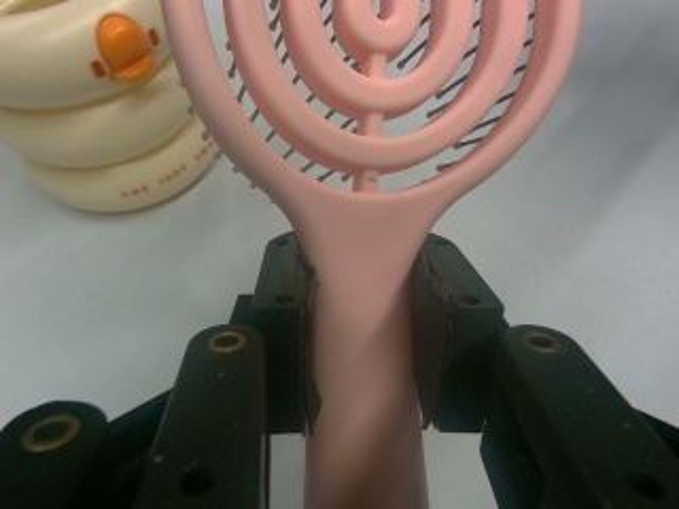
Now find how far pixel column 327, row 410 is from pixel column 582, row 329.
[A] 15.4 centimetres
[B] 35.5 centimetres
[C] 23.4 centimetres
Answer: A
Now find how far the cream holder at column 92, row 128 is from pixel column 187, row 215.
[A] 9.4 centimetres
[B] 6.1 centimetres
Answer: B
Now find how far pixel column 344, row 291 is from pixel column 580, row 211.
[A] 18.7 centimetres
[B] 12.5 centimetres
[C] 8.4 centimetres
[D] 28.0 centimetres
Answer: A
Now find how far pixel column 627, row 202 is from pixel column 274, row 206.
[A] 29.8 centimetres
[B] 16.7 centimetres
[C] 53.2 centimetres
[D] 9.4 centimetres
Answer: B
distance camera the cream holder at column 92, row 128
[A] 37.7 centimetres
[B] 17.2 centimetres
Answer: B
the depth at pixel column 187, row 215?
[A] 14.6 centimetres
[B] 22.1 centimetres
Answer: B
